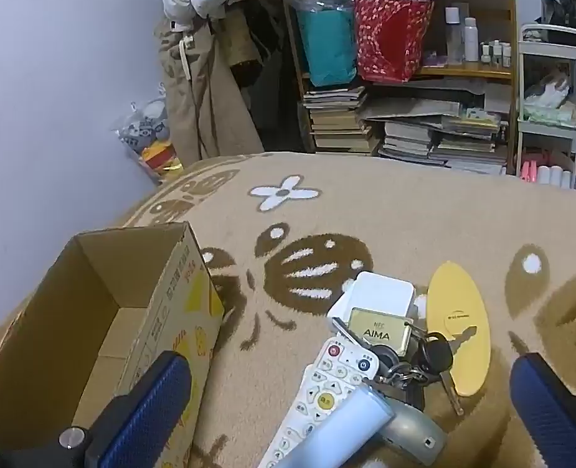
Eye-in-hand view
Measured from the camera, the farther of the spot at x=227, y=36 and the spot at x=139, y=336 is the spot at x=227, y=36.
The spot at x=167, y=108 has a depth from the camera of 123.9 centimetres.
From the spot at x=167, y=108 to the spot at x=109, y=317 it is 102.2 centimetres.
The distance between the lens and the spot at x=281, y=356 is 32.1 centimetres.
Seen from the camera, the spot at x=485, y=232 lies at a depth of 37.8 centimetres.
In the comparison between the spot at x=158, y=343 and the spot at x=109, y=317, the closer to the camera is the spot at x=158, y=343.
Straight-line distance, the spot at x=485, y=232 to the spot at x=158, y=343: 34.0 centimetres.
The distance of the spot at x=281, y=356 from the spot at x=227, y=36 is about 111.1 centimetres.
